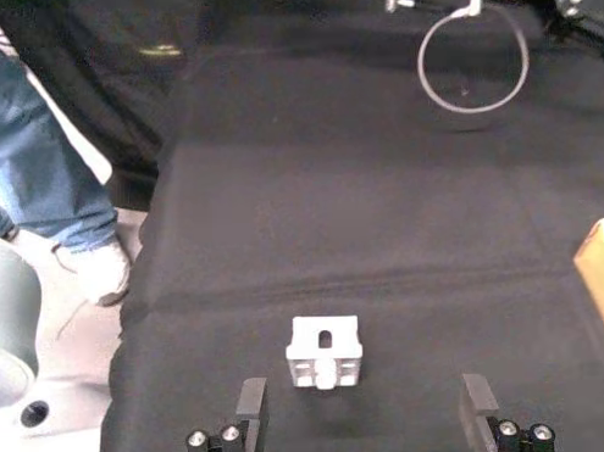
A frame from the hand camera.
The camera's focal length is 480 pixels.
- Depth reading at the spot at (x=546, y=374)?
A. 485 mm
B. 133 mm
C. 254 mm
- C
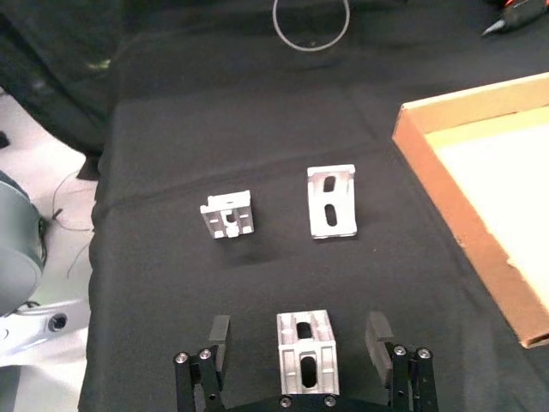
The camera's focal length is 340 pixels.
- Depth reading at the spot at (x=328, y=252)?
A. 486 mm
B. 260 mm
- B
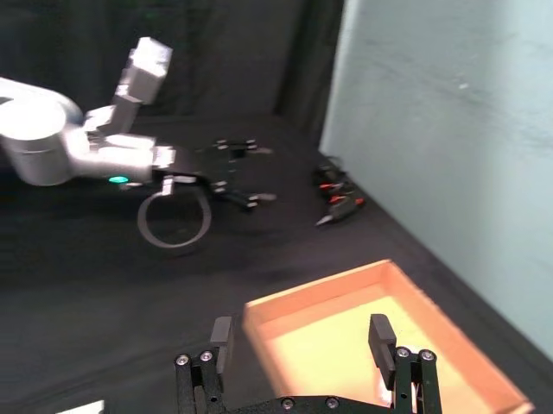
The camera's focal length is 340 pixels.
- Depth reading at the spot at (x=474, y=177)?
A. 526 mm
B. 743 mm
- B
